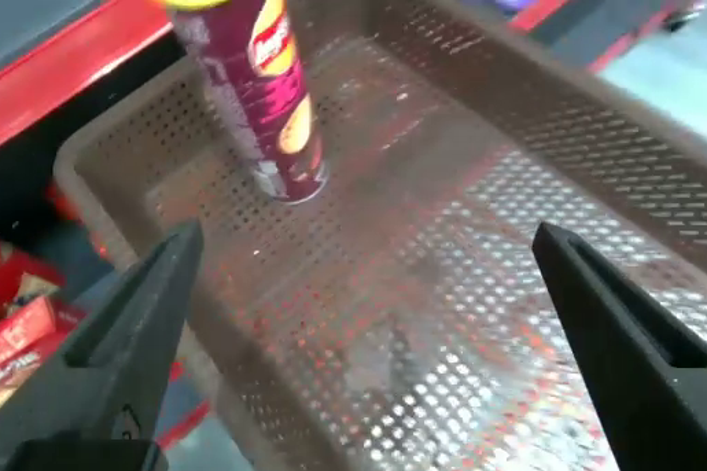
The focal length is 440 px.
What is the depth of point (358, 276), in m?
0.402
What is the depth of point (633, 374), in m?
0.083
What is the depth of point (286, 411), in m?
0.337
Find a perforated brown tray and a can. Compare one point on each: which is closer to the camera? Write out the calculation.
Perforated brown tray: at (374, 348), depth ≈ 37.9 cm
Can: at (236, 36), depth ≈ 27.7 cm
Depths: 27.7 < 37.9
Answer: can
